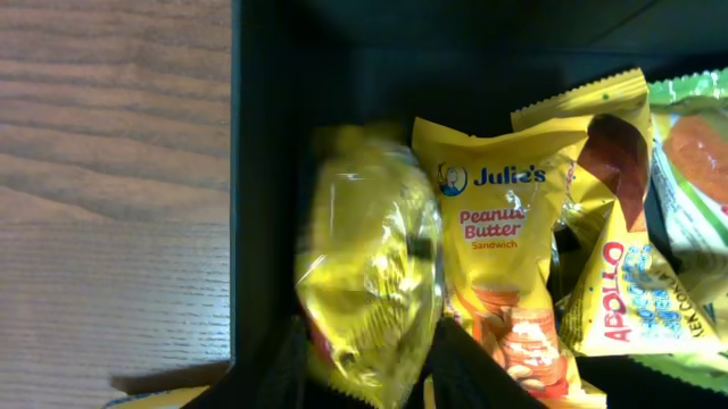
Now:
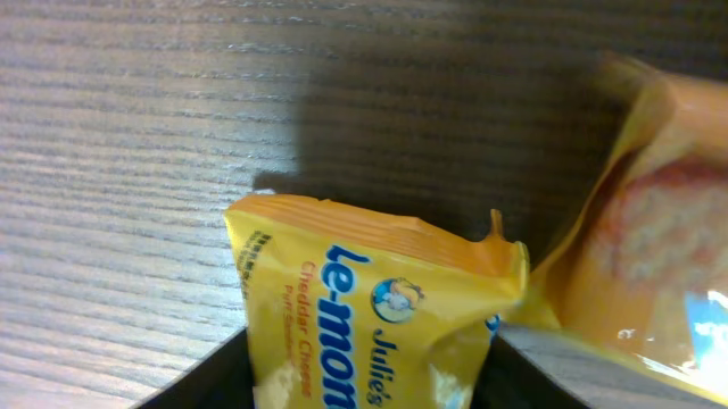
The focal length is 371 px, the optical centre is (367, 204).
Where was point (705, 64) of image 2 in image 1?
[166, 377]
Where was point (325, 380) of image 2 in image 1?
out of view
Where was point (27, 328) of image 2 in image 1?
out of view
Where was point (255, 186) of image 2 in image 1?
out of view
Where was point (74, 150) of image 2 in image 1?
out of view
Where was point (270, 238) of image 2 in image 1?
out of view
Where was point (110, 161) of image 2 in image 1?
out of view
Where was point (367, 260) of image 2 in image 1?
out of view
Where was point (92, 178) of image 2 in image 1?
out of view
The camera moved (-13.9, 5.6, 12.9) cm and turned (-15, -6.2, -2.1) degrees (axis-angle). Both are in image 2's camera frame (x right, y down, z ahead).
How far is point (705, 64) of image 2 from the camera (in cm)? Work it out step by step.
In image 1: (166, 377)
Lens distortion: small
Without the rotation = (166, 377) rotated by (15, 6.2, 2.1) degrees = (224, 258)
Parallax in x = 224 - 705 = -481 px
Pixels from centre = 224 - 367 = -143 px
Depth = (focal length * move right - pixels from centre * move ahead) / parallax = (371 * (-13.9) - (-143) * 12.9) / (-481) = (-5156.9 - (-1844.7)) / (-481) = -3312.2 / (-481) = 6.9 cm
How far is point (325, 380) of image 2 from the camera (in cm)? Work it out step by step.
In image 1: out of view, so can't triangulate
Depth ~ 6.7 cm
